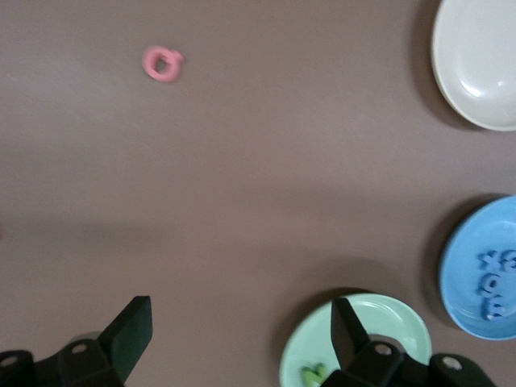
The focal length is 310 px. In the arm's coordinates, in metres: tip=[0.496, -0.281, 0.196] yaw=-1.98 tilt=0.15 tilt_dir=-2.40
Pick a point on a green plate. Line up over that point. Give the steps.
Green plate: at (309, 359)
Spot straight below the gripper: (228, 224)
Gap right in the picture ≈ 0.099 m
Gap up in the picture ≈ -0.188 m
Picture right, in the arm's axes = (cos(yaw), sin(yaw)) = (cos(-1.98), sin(-1.98)) = (-0.398, -0.917)
Picture up, in the arm's axes = (-sin(yaw), cos(yaw)) = (0.917, -0.398)
Move = gap right × picture right + gap up × picture up = 0.099 × (-0.398, -0.917) + (-0.188) × (0.917, -0.398) = (-0.212, -0.016) m
Target = tip + move = (0.496, -0.281) + (-0.212, -0.016) = (0.284, -0.297) m
Distance to move = √((-0.212)² + (-0.016)²) = 0.213 m
Lined up before the move (within 0.02 m)? 0.213 ≥ 0.02, so no
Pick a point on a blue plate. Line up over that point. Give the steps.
Blue plate: at (479, 258)
Spot straight below the gripper: (228, 224)
Gap right in the picture ≈ 0.331 m
Gap up in the picture ≈ -0.064 m
Picture right, in the arm's axes = (cos(yaw), sin(yaw)) = (cos(-1.98), sin(-1.98)) = (-0.398, -0.917)
Picture up, in the arm's axes = (-sin(yaw), cos(yaw)) = (0.917, -0.398)
Move = gap right × picture right + gap up × picture up = 0.331 × (-0.398, -0.917) + (-0.064) × (0.917, -0.398) = (-0.190, -0.278) m
Target = tip + move = (0.496, -0.281) + (-0.190, -0.278) = (0.306, -0.559) m
Distance to move = √((-0.190)² + (-0.278)²) = 0.337 m
Lined up before the move (within 0.02 m)? 0.337 ≥ 0.02, so no
